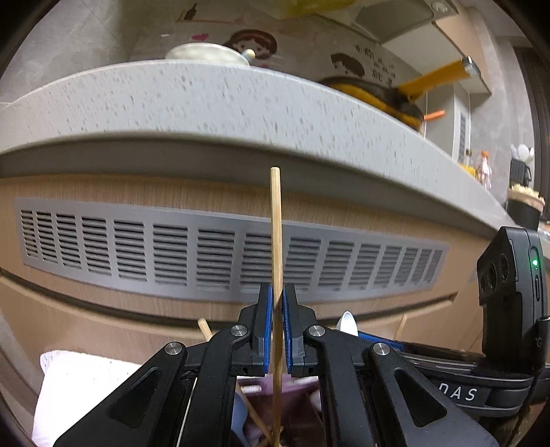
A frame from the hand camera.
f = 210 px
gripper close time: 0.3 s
Operator: the depth at the yellow-handled pan @ (395, 100)? Use centimeters.
Robot: 30.7 centimetres
Operator: What's the depth of point (207, 107) in this frame? Use centimeters.
Robot: 10.7 centimetres
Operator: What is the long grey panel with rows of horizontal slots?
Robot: A vent grille
Operator: If you measured straight from the wooden chopstick @ (276, 234) to the dark purple utensil organizer @ (303, 406) with a ruler, what would you get? Use centimeters.
Robot: 15.1 centimetres
Operator: How far into the scene is the wooden chopstick @ (276, 234), counting from the camera? Use centimeters.
Robot: 11.4 centimetres
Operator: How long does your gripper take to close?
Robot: My gripper takes 0.3 s to close.
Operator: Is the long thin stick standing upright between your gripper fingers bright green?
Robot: No, the upright stick is a pale wooden colour, not green.
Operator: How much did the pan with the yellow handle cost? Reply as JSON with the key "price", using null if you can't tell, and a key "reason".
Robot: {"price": null, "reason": "The photo does not show what the pan cost."}
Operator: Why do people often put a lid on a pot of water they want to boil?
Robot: A lid traps heat and steam, so the water boils sooner.
